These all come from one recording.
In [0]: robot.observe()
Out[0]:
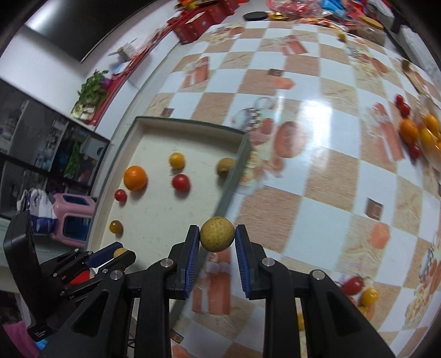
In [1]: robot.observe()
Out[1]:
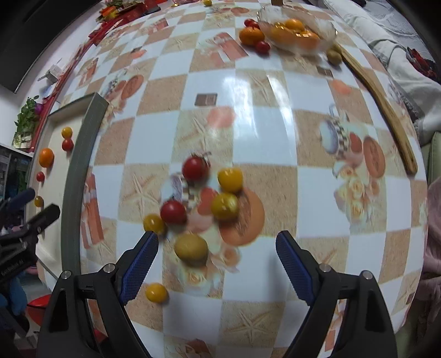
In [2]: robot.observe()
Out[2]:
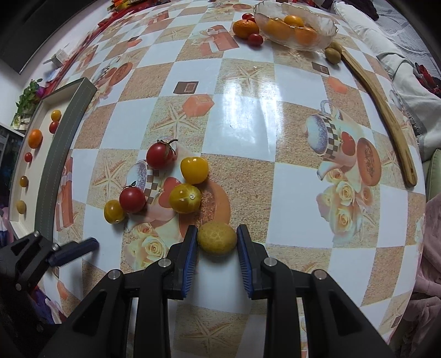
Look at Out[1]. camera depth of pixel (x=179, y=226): 0.16 m
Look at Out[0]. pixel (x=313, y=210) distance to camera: 0.16 m
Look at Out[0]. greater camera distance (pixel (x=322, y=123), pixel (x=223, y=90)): Pixel (x=223, y=90)
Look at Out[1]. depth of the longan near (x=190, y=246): 0.13 m
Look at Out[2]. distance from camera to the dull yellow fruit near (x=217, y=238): 0.11 m
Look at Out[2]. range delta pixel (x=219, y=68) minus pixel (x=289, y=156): 0.03 m
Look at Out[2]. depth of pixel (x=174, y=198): 0.12 m
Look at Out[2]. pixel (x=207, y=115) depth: 0.15 m
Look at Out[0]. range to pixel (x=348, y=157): 0.15 m
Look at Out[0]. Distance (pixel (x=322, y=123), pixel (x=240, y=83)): 0.15 m
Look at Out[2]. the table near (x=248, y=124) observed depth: 0.14 m
